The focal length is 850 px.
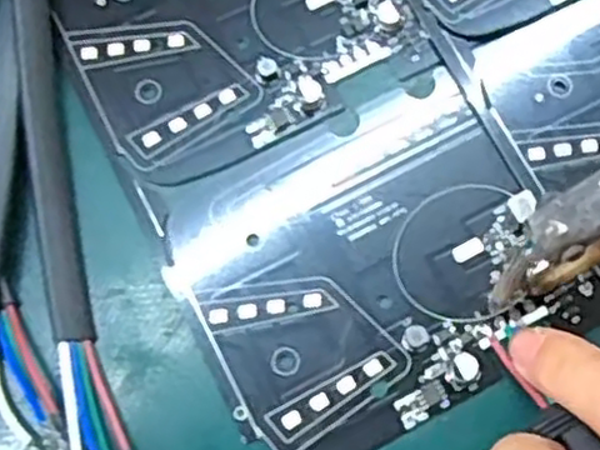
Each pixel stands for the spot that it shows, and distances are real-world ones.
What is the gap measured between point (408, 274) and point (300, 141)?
0.045 m

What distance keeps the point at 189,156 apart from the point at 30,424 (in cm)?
7.4

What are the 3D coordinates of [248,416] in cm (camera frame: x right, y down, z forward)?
(-1.2, 4.5, 20.1)

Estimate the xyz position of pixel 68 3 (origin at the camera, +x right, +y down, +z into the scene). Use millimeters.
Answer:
(-62, -60, 236)

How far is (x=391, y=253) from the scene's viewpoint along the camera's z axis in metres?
0.209

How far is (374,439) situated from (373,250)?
0.045 metres

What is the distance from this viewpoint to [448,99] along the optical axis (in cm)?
22.0

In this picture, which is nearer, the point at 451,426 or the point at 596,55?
the point at 451,426

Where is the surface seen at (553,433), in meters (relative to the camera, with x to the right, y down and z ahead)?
(0.056, 0.046, 0.184)

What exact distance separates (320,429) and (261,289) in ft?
0.120

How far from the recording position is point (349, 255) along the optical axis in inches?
8.26

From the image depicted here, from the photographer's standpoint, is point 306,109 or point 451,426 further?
point 306,109

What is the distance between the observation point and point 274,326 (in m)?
0.206

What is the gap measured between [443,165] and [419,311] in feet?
0.126

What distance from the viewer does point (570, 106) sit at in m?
0.215

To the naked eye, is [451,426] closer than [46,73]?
Yes

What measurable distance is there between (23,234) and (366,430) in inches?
3.85

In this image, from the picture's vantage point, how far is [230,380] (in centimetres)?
20.4

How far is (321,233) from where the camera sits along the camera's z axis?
21.2cm

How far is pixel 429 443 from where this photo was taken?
0.644ft

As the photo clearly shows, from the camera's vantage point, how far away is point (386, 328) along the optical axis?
0.205 metres
